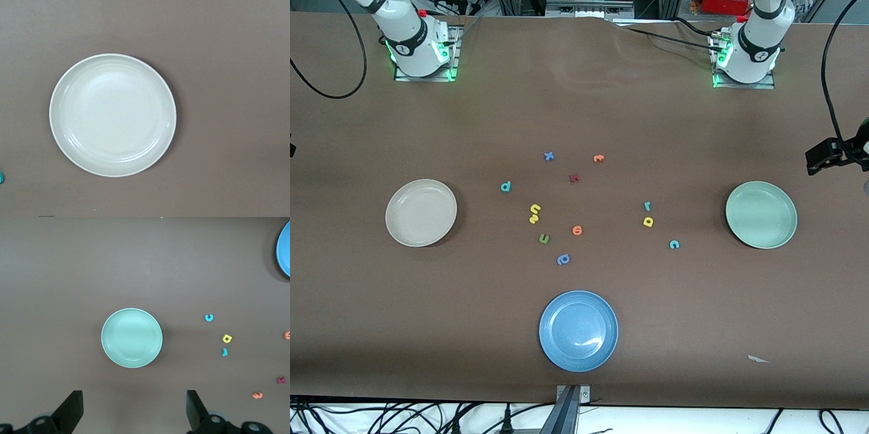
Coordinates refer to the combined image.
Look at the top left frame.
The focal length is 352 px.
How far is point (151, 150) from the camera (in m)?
0.570
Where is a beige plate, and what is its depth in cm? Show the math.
Location: (112, 114)
Edge pixels: (49, 115), (177, 115)
Span in the image = 177 - 49 = 128 px
True span ~ 20.0 cm
Depth = focal length * true span / span in the image = 352 * 20.0 / 128 = 55.0 cm
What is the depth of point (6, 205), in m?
0.602
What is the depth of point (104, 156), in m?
0.576
